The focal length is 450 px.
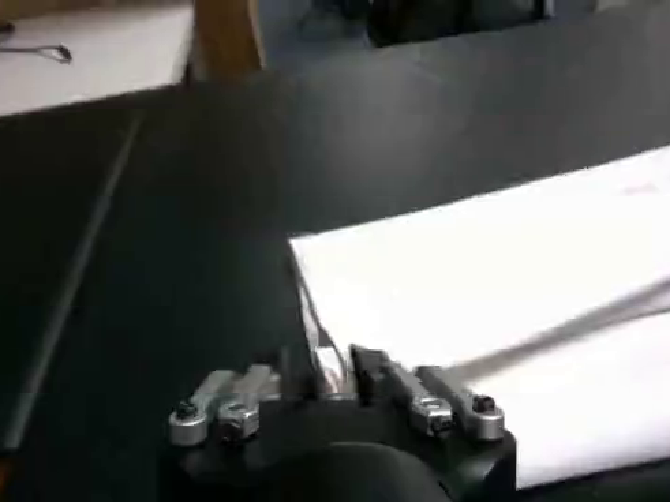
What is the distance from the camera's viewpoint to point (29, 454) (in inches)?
10.26

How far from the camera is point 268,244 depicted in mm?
378

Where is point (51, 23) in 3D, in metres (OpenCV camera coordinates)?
(-0.686, -0.550, 1.031)

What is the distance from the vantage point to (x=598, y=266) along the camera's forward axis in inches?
11.48

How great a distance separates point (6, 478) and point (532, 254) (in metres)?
0.355

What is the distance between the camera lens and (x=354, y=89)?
1.853ft

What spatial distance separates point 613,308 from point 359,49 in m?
2.991

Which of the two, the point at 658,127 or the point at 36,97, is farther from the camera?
the point at 36,97

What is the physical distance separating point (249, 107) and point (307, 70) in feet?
0.380

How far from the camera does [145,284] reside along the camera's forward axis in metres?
0.355

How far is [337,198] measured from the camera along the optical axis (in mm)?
413

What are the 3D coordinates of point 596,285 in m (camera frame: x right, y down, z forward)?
(0.155, 0.021, 0.279)

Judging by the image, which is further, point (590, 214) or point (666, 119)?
point (666, 119)

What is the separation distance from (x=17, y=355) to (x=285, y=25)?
11.924 feet

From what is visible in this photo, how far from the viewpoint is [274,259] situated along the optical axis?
364 millimetres

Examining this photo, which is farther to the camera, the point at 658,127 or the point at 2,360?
the point at 658,127

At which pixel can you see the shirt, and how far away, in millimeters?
(521, 287), 286 millimeters

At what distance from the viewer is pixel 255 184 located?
1.450ft
